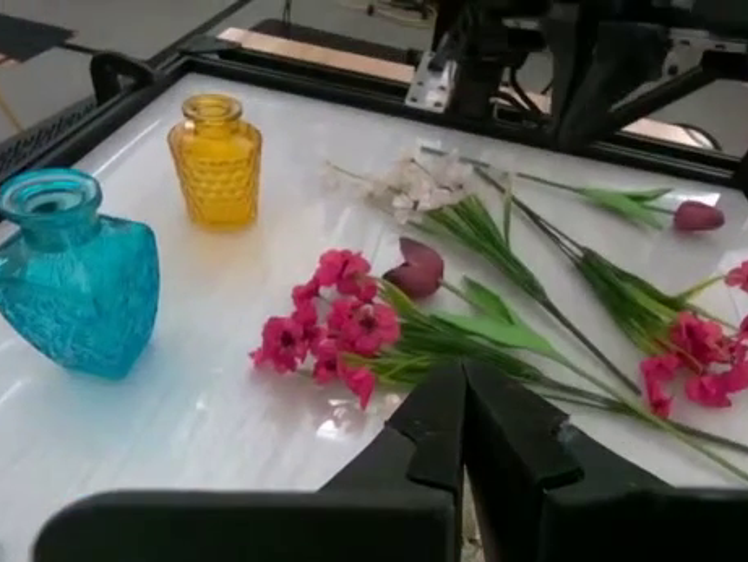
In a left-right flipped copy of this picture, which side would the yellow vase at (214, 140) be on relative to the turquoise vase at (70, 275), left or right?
Left.
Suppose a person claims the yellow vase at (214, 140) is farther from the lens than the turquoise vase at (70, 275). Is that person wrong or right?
Right.
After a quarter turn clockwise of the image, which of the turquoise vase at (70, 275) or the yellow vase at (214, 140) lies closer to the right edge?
The yellow vase.
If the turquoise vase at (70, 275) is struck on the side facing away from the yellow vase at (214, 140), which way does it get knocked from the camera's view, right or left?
Right.
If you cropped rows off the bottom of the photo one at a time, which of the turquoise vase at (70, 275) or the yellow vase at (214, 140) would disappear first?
The turquoise vase.
